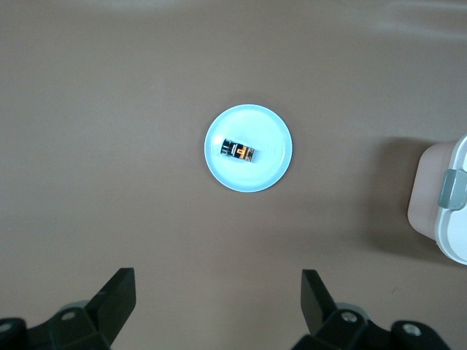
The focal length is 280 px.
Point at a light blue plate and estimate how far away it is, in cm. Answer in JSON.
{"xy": [252, 125], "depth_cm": 60.9}
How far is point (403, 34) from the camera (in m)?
0.594
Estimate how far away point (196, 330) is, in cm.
64.9
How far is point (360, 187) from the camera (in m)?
0.617
